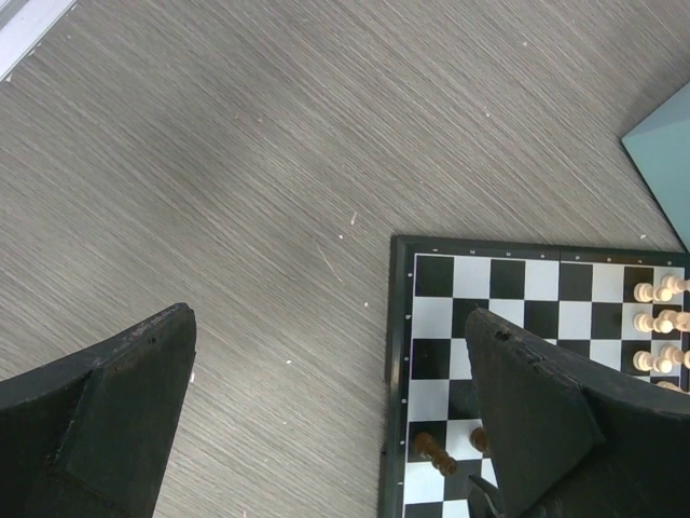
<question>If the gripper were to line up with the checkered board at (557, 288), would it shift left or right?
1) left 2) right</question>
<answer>2)</answer>
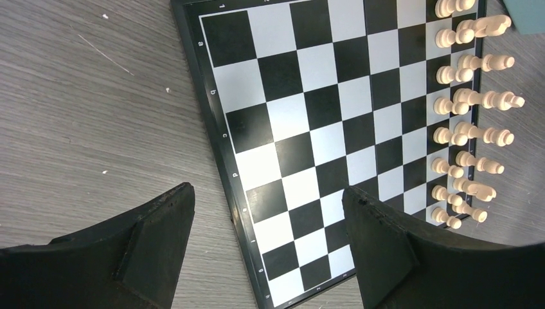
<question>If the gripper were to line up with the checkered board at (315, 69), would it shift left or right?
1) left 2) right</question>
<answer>2)</answer>
